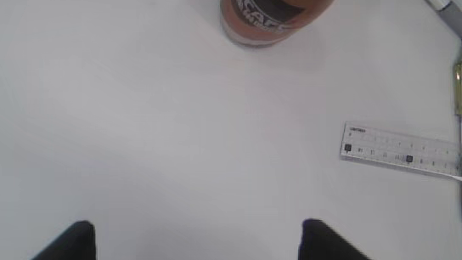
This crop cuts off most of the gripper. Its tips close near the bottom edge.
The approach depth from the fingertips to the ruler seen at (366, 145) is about 20.6 cm.
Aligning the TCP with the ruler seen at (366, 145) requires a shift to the right.
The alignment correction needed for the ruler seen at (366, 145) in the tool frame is 13.4 cm right and 4.9 cm down.
